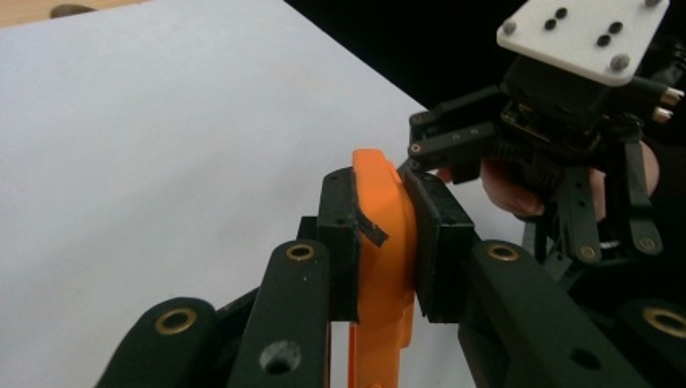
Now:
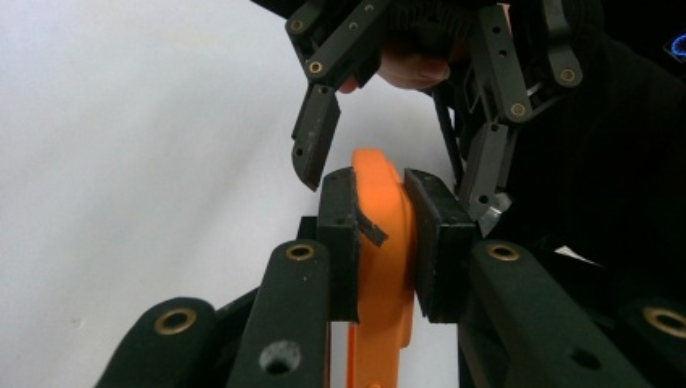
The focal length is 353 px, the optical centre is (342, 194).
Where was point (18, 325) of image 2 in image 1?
[134, 288]
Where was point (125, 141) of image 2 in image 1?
[239, 158]
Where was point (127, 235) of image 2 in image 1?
[224, 236]
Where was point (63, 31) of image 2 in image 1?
[213, 64]
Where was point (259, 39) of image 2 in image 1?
[361, 93]
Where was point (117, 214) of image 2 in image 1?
[221, 217]
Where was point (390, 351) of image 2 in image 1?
moved
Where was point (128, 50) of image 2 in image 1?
[256, 86]
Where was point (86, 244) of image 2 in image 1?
[193, 236]
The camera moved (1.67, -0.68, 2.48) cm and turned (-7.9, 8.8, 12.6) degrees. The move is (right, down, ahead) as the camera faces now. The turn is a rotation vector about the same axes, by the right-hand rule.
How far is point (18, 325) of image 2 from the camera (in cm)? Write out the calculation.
In image 1: (134, 288)
Lens distortion: small
Corrected for the turn = (134, 288) rotated by (7.9, -8.8, -12.6) degrees = (87, 296)
Disparity in x = 87 - 18 = 69 px
Pixels from centre = 87 - 342 = -255 px
Depth = (focal length * move right - pixels from centre * move ahead) / disparity = (353 * 1.67 - (-255) * 2.48) / 69 = (589.51 - (-632.4)) / 69 = 1221.91 / 69 = 17.7 cm
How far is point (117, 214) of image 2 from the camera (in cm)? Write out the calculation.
In image 1: (221, 217)
Lens distortion: small
Corrected for the turn = (221, 217) rotated by (7.9, -8.8, -12.6) degrees = (161, 202)
Disparity in x = 161 - 117 = 44 px
Pixels from centre = 161 - 342 = -181 px
Depth = (focal length * move right - pixels from centre * move ahead) / disparity = (353 * 1.67 - (-181) * 2.48) / 44 = (589.51 - (-448.88)) / 44 = 1038.39 / 44 = 23.6 cm
